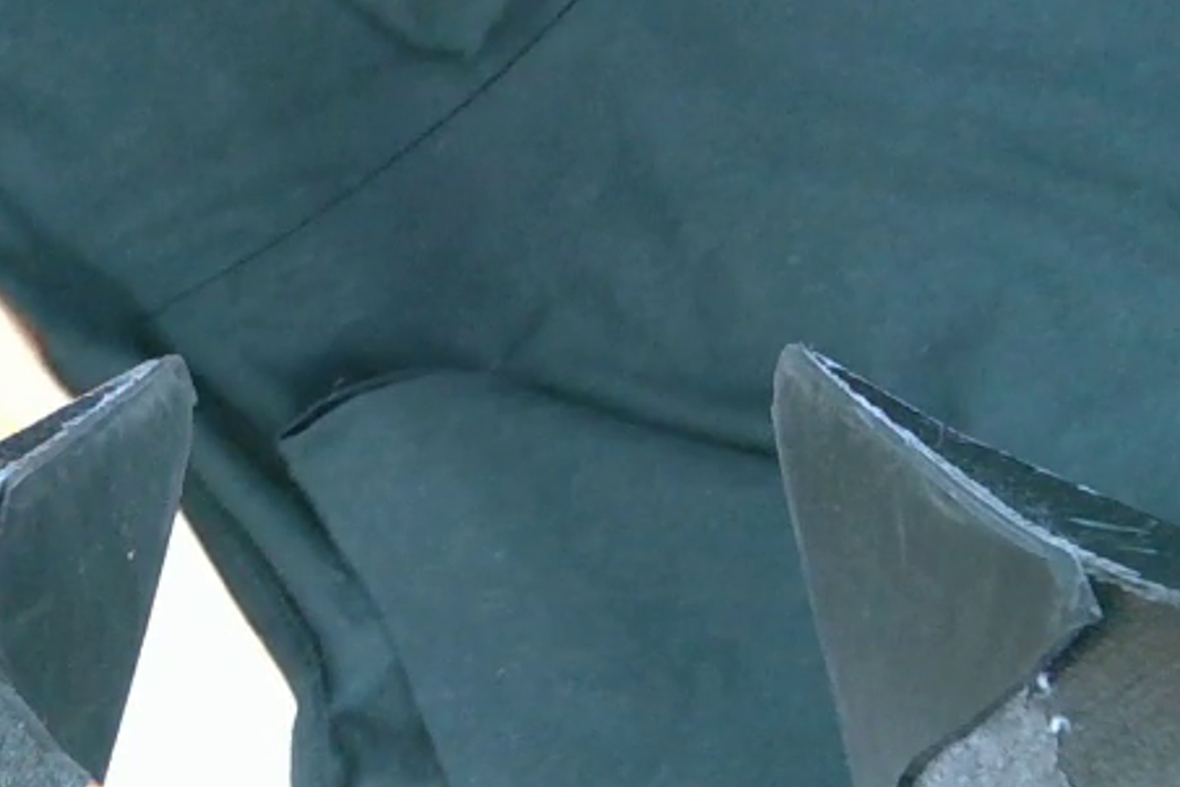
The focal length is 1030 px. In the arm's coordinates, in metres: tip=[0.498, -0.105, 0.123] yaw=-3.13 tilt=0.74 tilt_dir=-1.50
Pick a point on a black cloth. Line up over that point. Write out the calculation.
Black cloth: at (459, 53)
Going straight down, the gripper lands at: (505, 272)
Offset right in the image ≈ -0.010 m
Offset up in the image ≈ 0.052 m
Image right, in the arm's axes = (cos(yaw), sin(yaw)) = (cos(-3.13), sin(-3.13)) = (-1.000, -0.012)
Image up, in the arm's axes = (-sin(yaw), cos(yaw)) = (0.012, -1.000)
Move = offset right × image right + offset up × image up = -0.010 × (-1.000, -0.012) + 0.052 × (0.012, -1.000) = (0.011, -0.052) m
New position = tip + move = (0.498, -0.105) + (0.011, -0.052) = (0.509, -0.157) m
Length of the move = √(0.011² + (-0.052)²) = 0.053 m
Lined up before moving (within 0.02 m)? 0.053 ≥ 0.02, so no
